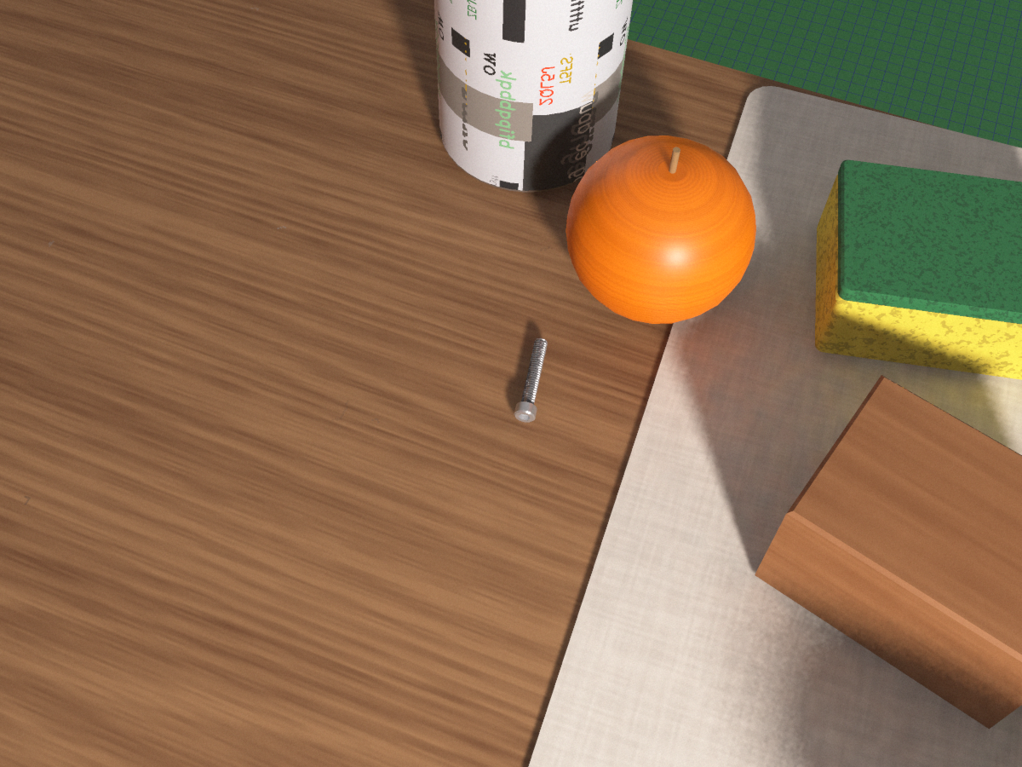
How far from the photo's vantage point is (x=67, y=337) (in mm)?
431

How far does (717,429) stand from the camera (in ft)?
1.358

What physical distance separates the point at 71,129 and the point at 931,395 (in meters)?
0.363

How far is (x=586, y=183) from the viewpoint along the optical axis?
0.409 metres

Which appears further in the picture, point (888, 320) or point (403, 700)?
point (888, 320)

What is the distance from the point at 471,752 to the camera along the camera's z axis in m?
0.354

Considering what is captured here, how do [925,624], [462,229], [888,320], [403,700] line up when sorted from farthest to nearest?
[462,229] > [888,320] > [403,700] > [925,624]

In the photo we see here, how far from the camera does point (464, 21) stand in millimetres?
407

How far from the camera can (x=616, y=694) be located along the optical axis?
0.362 metres

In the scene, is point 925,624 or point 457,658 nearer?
point 925,624

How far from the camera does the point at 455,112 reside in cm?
45.0

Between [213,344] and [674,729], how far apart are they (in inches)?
8.48

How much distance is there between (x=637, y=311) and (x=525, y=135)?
0.281ft

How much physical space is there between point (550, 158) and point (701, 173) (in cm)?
7.8

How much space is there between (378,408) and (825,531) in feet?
0.540

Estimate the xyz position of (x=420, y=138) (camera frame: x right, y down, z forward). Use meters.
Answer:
(-0.038, -0.104, 0.489)

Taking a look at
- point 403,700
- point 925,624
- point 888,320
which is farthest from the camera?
point 888,320

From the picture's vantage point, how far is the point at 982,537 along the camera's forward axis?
1.112 ft

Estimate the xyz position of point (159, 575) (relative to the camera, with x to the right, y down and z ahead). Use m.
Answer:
(-0.116, 0.064, 0.382)

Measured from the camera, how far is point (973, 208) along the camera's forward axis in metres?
0.420

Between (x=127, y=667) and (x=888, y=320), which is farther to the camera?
(x=888, y=320)

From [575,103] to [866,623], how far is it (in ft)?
0.697

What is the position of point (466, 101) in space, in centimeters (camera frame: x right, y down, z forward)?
(-1.7, -10.7, 43.9)
